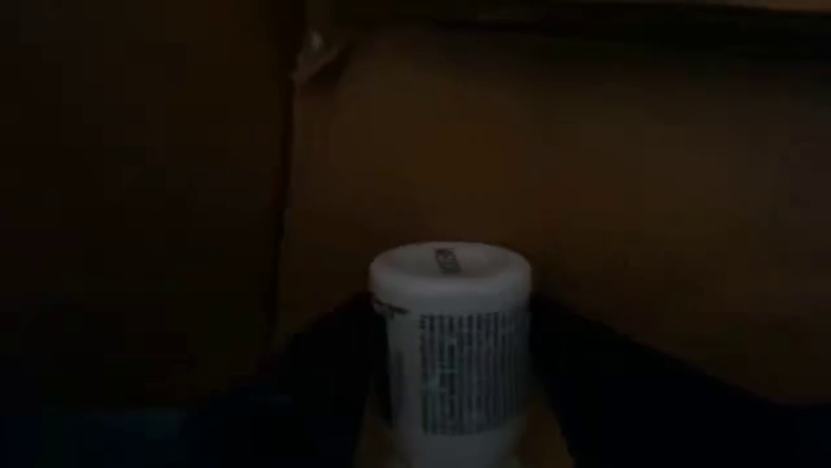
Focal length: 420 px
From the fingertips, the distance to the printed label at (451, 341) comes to 1.0 inches.
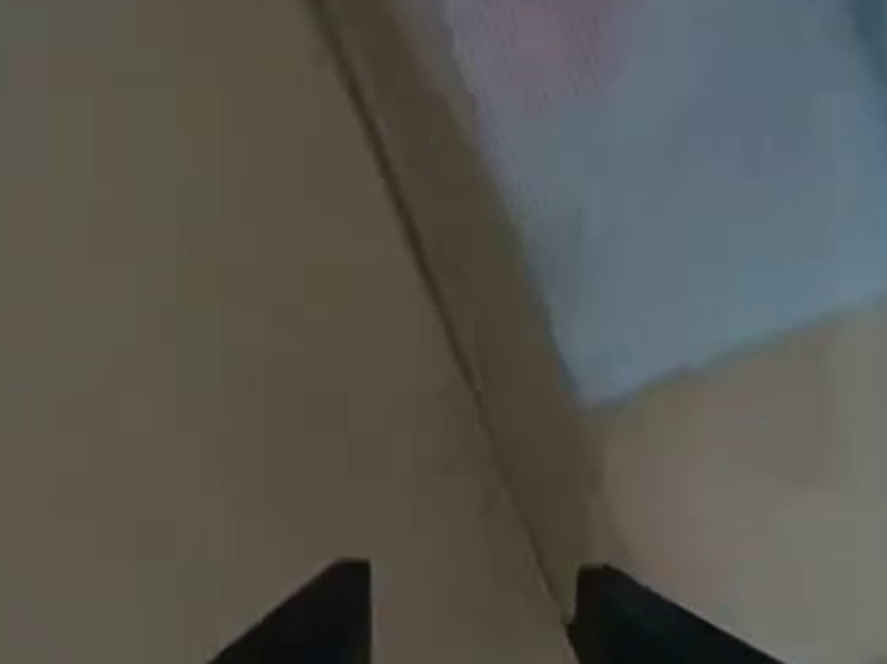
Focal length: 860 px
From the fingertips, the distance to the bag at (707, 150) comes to 8.6 inches.
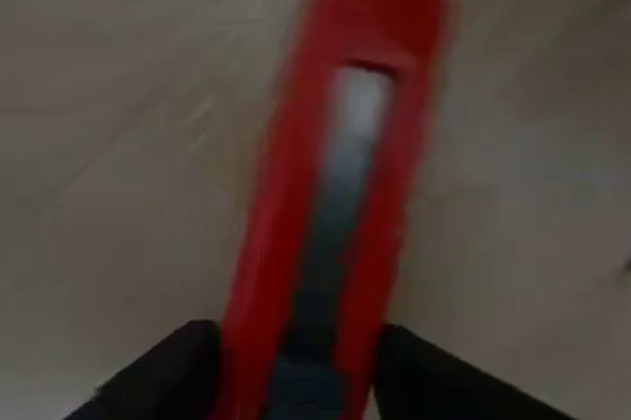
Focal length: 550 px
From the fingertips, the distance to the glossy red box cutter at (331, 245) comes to 1.1 inches.
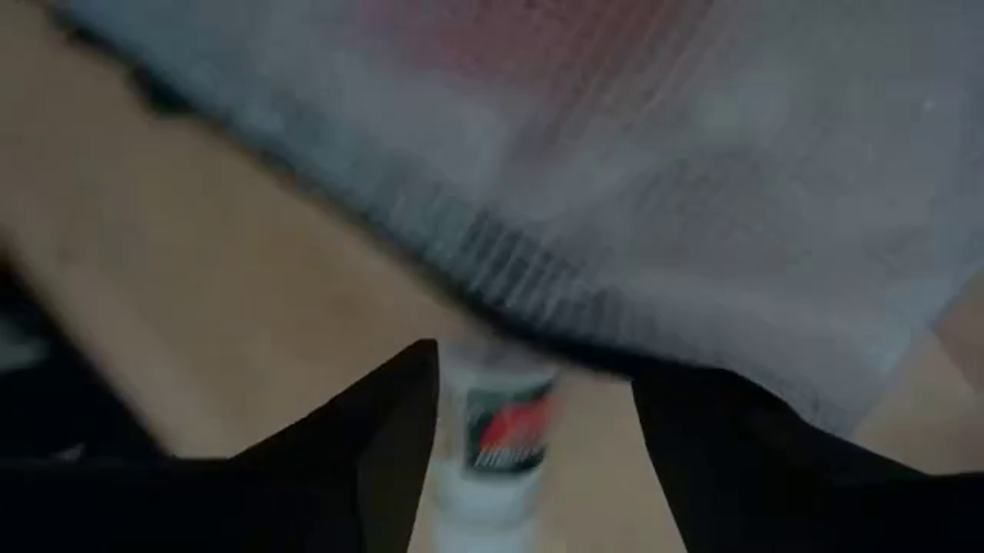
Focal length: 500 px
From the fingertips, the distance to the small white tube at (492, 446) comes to 1.9 inches.
